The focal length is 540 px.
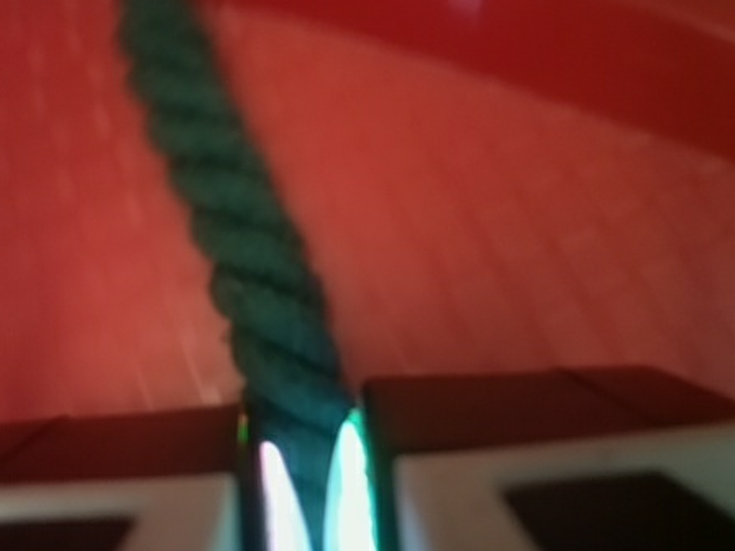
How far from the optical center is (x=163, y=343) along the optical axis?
0.074 metres

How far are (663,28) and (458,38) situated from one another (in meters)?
0.029

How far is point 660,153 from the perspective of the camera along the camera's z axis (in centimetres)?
8.5

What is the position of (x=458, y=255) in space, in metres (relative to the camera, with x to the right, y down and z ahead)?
(0.013, -0.003, 0.079)

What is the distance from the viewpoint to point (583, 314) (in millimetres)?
79

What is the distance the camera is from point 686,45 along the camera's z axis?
0.077 m

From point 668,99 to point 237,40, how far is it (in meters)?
0.067

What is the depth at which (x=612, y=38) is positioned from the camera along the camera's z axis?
0.257 feet

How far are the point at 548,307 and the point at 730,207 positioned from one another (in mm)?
34

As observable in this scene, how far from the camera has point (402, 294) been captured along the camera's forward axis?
0.077 m

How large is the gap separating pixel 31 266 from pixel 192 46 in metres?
0.042

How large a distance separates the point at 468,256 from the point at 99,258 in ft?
0.176

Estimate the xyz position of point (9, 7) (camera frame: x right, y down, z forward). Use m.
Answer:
(-0.060, -0.045, 0.082)

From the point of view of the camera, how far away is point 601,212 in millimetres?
83

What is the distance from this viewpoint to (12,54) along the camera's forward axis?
0.263 ft

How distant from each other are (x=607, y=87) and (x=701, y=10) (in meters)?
0.016

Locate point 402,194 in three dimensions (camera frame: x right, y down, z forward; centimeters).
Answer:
(0.5, -1.2, 8.0)

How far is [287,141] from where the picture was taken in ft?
0.265
